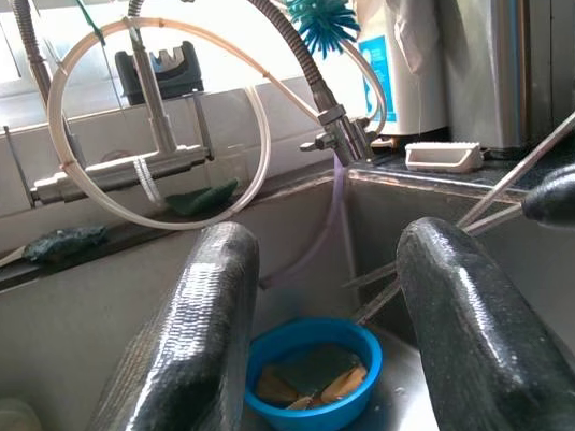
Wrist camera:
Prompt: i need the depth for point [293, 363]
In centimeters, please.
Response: 51.3 centimeters from the camera.

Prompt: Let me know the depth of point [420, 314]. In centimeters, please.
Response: I'd say 8.8 centimeters.

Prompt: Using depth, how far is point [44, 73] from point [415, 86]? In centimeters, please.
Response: They're about 38.5 centimeters apart.

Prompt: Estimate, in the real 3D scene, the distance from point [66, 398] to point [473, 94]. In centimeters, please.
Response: Roughly 52.9 centimeters.

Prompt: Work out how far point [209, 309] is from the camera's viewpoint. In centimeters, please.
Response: Somewhere near 6.3 centimeters.

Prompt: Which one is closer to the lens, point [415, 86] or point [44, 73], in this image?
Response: Pretty sure it's point [44, 73].

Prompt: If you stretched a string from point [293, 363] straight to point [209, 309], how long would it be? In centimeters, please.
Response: Estimated: 48.0 centimeters.

